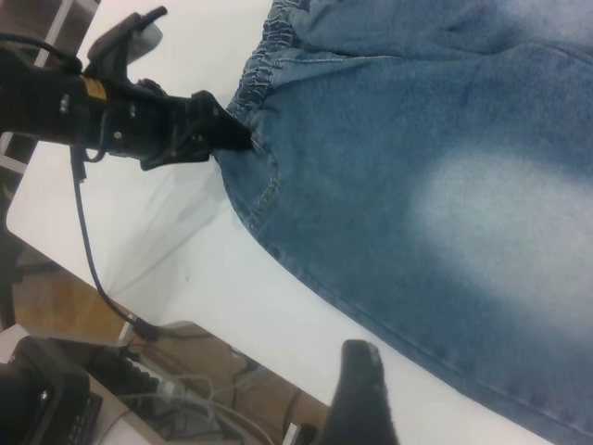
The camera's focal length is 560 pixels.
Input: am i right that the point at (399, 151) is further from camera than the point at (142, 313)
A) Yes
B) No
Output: B
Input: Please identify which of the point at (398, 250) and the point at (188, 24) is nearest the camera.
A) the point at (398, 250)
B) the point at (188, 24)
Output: A
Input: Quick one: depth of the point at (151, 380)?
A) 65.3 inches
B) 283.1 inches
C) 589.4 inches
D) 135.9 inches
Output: A
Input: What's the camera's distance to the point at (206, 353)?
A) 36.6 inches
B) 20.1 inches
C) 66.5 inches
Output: C
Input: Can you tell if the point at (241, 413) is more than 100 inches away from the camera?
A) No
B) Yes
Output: A
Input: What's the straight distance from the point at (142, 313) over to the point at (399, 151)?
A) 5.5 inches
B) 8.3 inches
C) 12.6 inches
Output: C
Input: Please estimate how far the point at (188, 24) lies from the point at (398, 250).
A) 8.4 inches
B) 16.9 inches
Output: B
